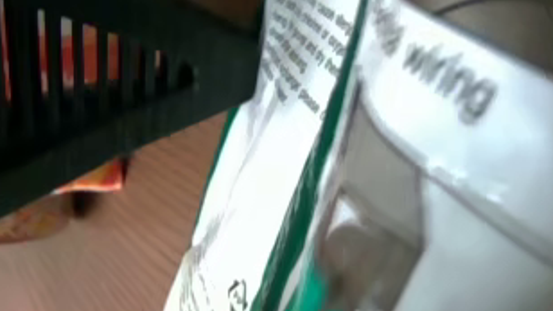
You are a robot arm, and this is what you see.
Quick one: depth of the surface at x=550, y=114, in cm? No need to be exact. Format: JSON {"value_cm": 6}
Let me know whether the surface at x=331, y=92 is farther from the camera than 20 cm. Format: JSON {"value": false}
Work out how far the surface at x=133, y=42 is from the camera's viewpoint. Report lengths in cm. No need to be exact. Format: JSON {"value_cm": 12}
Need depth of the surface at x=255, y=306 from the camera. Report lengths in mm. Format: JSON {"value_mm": 117}
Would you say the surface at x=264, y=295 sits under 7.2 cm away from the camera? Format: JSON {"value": false}
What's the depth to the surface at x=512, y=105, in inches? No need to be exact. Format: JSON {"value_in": 3}
